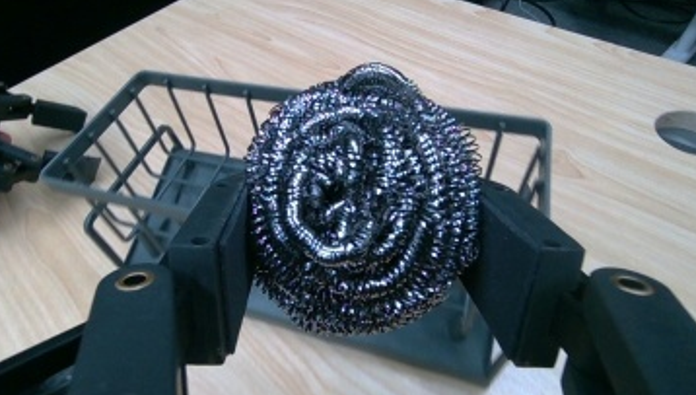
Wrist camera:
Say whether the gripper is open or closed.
Closed around an object

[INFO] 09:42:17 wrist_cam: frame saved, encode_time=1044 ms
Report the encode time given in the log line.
The encode time is 1044 ms.

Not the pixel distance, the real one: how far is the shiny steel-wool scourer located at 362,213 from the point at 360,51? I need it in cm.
37.7 centimetres

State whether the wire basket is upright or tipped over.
The wire basket is upright.

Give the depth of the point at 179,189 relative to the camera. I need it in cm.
27.3 centimetres

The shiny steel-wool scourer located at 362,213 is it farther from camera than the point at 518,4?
no

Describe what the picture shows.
A black gripper holds a shiny metal scourer in front of a grey wire basket on a light wooden table.

